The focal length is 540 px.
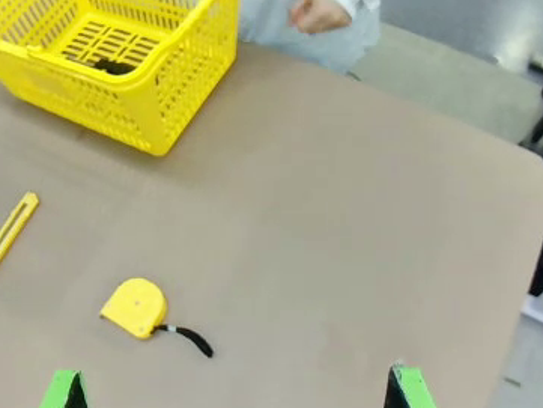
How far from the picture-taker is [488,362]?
53.1 centimetres

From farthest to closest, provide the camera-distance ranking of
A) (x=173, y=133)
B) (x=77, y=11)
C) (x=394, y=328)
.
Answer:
(x=77, y=11)
(x=173, y=133)
(x=394, y=328)

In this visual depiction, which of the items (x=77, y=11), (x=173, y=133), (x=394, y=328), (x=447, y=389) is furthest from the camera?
(x=77, y=11)

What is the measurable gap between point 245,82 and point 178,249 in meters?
0.252

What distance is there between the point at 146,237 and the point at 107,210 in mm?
65

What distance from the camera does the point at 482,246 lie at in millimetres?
594

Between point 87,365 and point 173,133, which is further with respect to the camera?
point 173,133

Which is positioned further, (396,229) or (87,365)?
(396,229)

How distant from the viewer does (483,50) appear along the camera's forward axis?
1947 mm

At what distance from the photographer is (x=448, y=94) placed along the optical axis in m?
1.858

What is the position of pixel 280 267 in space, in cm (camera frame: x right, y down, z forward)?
(1.0, 6.9, 59.5)

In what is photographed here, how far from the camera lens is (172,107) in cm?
61.2

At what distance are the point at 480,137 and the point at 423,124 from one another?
0.076 m

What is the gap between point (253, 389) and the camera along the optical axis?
532 millimetres

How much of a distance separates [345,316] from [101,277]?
10.82 inches

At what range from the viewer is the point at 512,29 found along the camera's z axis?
6.565 ft

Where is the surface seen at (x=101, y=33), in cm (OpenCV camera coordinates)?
(-25.7, -26.2, 78.5)

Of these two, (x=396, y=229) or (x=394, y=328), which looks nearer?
(x=394, y=328)

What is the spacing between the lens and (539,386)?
136.2 cm

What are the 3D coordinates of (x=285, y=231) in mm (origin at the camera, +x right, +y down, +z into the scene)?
(15, 30, 616)

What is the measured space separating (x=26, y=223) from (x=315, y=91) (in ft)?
1.340

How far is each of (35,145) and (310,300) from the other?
0.424m

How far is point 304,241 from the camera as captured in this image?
608 millimetres
